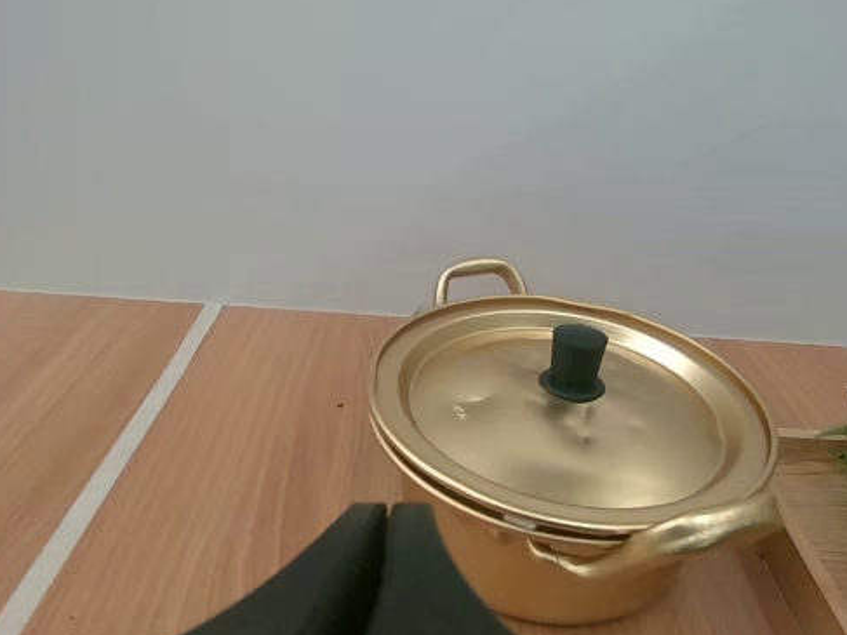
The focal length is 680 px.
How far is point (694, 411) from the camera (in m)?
0.293
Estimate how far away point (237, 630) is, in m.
0.071
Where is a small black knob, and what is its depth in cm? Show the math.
Pixel: (574, 381)
Opposite edges: (567, 399), (589, 327)
Apparent size = sqrt((589 - 567)^2 + (399 - 327)^2) = 75 px
True size ≈ 3.1 cm
Distance from the camera = focal length * true size / apparent size = 680 * 3.1 / 75 = 28.1 cm
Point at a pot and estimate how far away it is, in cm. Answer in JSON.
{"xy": [585, 451], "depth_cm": 25.6}
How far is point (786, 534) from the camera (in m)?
0.301
